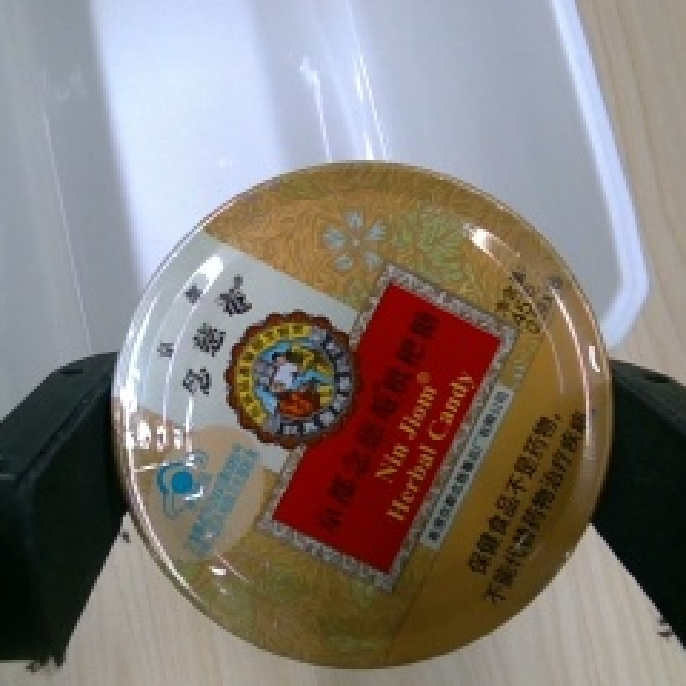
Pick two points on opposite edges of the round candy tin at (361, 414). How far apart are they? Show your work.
Actual size ≈ 6.6 cm
Edge pixels: (115, 414), (610, 414)
Apparent size = 610 − 115 = 495 px
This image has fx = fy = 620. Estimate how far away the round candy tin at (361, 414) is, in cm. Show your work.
Depth = focal length × actual size / apparent size = 620 × 6.6 / 495 = 8.3 cm
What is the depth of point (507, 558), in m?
0.082
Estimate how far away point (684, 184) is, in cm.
32.3
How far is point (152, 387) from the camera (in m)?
0.081
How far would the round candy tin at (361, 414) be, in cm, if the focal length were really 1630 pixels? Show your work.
Depth = focal length × actual size / apparent size = 1630 × 6.6 / 495 = 21.7 cm
